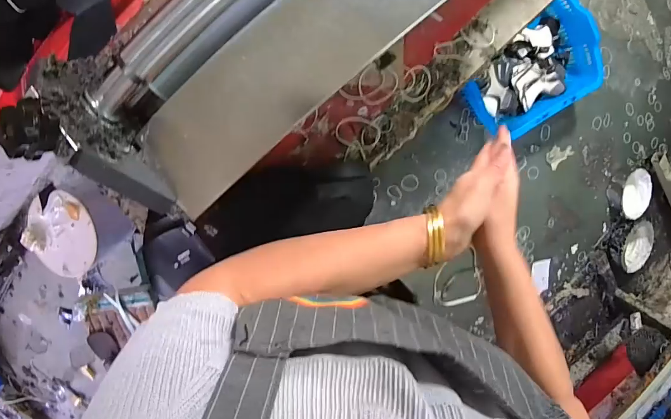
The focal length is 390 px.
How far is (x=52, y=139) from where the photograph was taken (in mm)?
221

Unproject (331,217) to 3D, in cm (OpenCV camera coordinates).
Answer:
(-0.5, 1.1, 53.2)

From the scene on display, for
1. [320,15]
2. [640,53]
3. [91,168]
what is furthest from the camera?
[640,53]

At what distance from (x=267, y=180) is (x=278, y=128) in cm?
17.6

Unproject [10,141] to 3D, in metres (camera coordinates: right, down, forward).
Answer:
(-0.215, -0.038, 0.188)

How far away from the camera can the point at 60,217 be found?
0.922 m

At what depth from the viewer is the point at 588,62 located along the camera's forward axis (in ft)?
3.509

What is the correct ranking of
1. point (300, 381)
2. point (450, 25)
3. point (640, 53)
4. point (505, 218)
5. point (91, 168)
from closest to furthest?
point (300, 381) < point (91, 168) < point (505, 218) < point (450, 25) < point (640, 53)

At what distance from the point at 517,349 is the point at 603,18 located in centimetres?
166.8

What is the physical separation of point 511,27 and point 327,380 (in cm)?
56.9

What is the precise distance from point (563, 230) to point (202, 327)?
5.457 ft

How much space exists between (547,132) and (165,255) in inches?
54.81

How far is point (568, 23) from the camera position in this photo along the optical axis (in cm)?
110.2

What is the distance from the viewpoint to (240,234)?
52.8cm

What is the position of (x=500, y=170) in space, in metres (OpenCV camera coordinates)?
(0.160, -0.036, 0.354)

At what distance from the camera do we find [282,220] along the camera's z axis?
52.3 cm

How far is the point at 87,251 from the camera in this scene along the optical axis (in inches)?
37.25

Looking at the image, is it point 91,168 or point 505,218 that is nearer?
point 91,168

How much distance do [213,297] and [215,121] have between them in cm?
16.5

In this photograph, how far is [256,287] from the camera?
0.291m

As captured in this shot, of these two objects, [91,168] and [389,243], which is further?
[389,243]

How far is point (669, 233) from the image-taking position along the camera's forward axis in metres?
1.573

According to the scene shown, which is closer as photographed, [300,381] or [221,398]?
[221,398]
